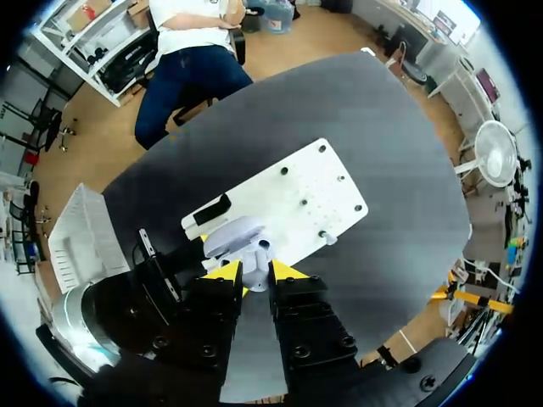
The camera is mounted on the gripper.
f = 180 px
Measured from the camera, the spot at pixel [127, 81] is 41 inches away.
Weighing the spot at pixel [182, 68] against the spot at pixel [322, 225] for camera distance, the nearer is the spot at pixel [322, 225].
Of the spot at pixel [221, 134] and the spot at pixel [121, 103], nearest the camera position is the spot at pixel [221, 134].
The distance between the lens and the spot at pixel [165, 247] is 12 inches.
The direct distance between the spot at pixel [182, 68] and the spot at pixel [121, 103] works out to 49 inches.
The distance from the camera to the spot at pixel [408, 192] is 11 inches.
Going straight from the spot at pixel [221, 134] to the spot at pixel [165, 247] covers 9 inches.
